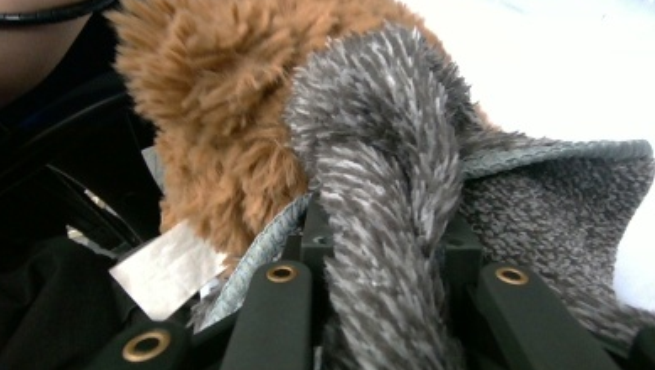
- the spot at pixel (263, 246) or the spot at pixel (462, 249) nearer camera: the spot at pixel (462, 249)
- the spot at pixel (576, 214) range from camera: 11 centimetres
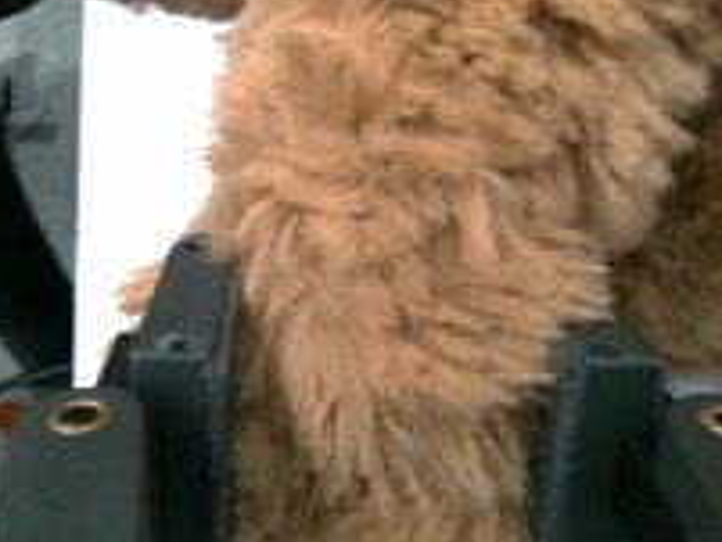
- the spot at pixel (608, 1) or the spot at pixel (705, 188) nearer camera: the spot at pixel (608, 1)
- the spot at pixel (389, 113) range from camera: 8 centimetres
